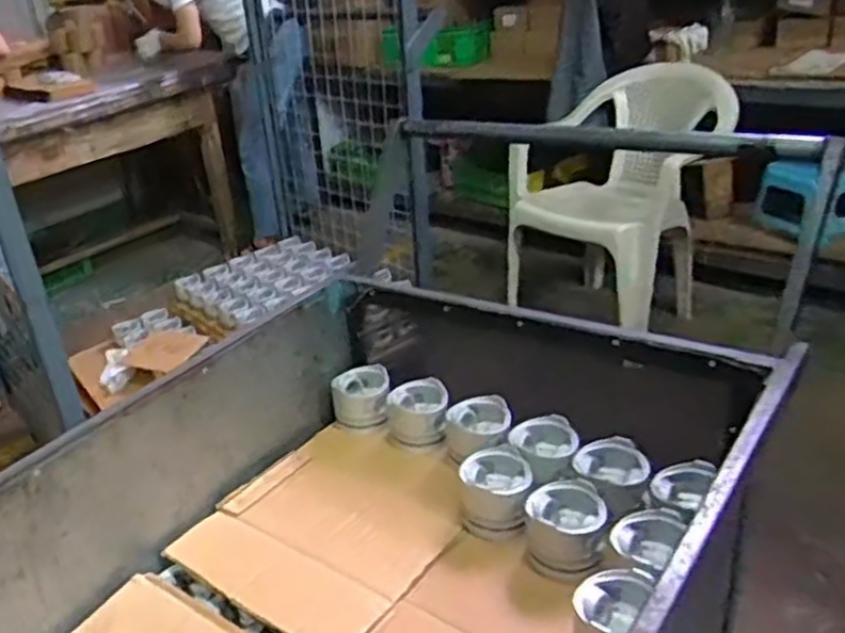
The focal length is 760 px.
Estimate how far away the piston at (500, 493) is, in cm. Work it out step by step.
Endpoints: (495, 447), (495, 539)
Physical size ~ 13.8 cm
Apparent size = 539 - 447 = 92 px
Distance from the camera = focal length * physical size / apparent size = 760 * 13.8 / 92 = 114.0 cm
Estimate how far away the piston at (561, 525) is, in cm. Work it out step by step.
Endpoints: (566, 480), (566, 581)
Physical size ~ 14.1 cm
Apparent size = 581 - 480 = 101 px
Distance from the camera = focal length * physical size / apparent size = 760 * 14.1 / 101 = 106.1 cm
